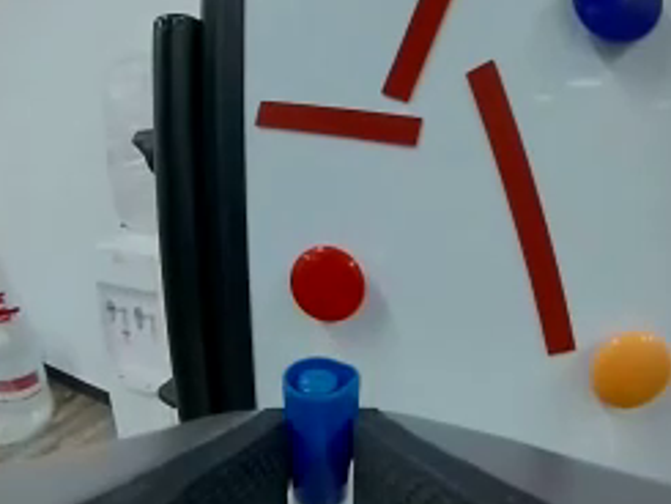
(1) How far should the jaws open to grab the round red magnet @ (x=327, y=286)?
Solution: about 2.9 centimetres
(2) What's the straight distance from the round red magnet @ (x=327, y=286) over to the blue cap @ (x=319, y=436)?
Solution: about 6.1 centimetres
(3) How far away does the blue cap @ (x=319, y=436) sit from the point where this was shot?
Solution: about 10.0 centimetres
